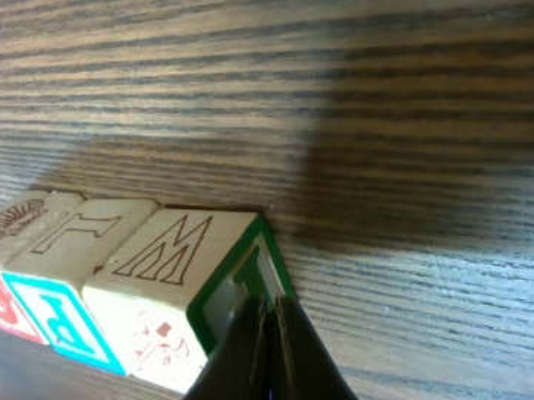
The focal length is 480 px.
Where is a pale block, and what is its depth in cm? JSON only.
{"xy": [46, 274], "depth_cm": 10.5}
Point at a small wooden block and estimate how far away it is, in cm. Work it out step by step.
Position in the image: (200, 258)
Edges: (116, 350), (263, 220)
Span in pixels = √((263 − 116)² + (350 − 220)²) = 196 px
Real span ≈ 4.3 cm
Distance = focal length × real span / span in pixels = 480 × 4.3 / 196 = 10.5 cm
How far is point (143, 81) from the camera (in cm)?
10.1
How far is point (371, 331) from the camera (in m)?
0.109
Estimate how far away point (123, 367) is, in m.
0.109
